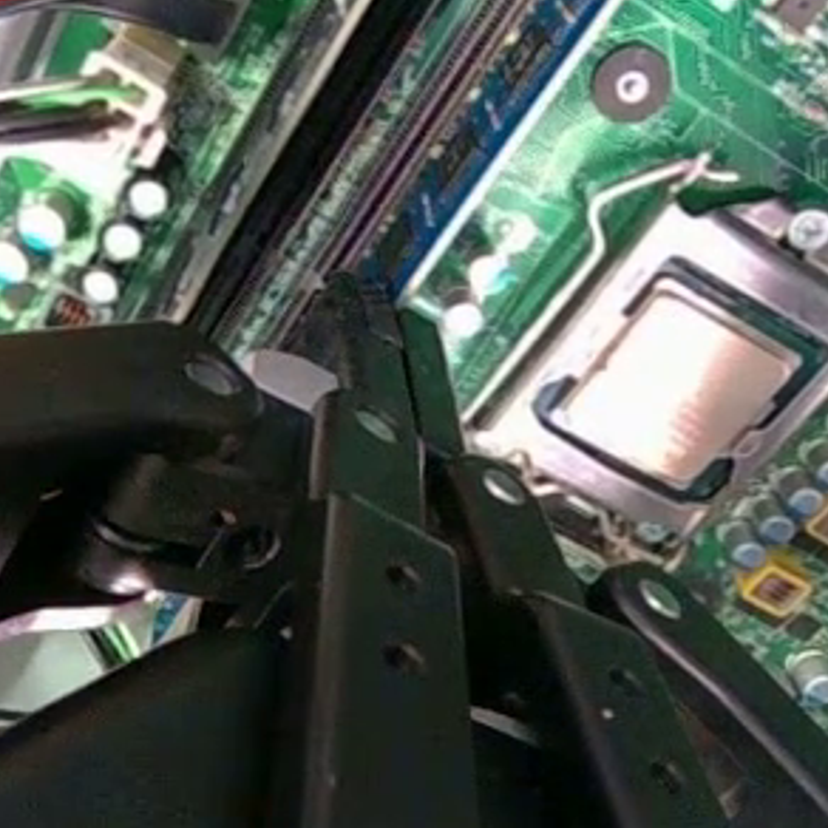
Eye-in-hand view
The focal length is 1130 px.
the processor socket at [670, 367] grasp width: 2.2 in
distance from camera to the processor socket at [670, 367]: 7.5 in
